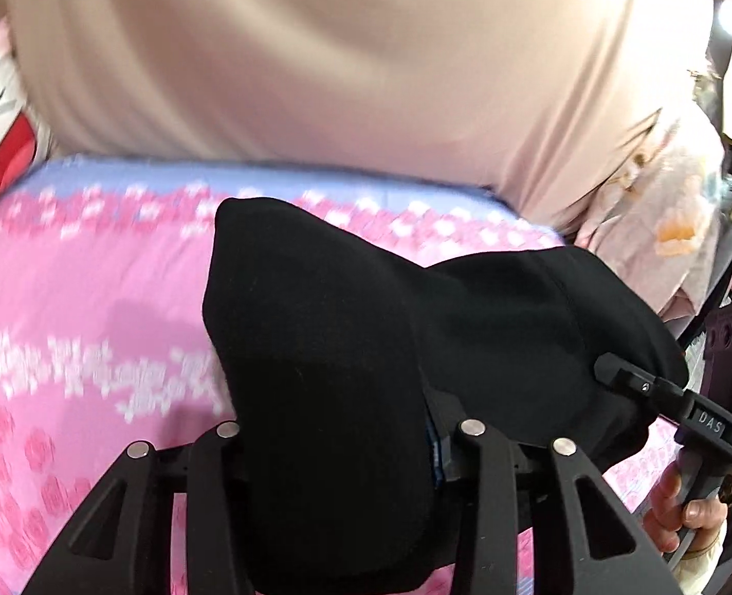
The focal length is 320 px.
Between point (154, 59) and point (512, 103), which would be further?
point (512, 103)

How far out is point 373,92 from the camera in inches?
15.05

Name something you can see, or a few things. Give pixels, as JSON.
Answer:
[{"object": "pink rose-print bedsheet", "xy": [69, 322]}]

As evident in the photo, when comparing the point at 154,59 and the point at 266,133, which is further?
the point at 266,133

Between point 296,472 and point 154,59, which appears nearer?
point 296,472

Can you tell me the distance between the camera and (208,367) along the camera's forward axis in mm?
251

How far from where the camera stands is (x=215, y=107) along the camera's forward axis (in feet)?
1.221

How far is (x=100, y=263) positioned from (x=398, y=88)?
46.4 cm

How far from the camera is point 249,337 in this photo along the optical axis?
8.7 cm

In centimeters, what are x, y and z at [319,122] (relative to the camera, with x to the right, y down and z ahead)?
(-6.7, -26.3, 41.9)

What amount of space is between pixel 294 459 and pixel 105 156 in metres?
0.655

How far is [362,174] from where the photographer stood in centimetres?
57.2

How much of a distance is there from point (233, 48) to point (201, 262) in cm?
28.5

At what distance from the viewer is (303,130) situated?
432 mm

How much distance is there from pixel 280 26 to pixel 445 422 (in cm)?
43.6

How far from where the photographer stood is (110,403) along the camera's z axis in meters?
0.192

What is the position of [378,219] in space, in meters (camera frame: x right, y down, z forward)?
(0.020, -0.122, 0.487)

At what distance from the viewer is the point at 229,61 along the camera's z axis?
0.302 meters
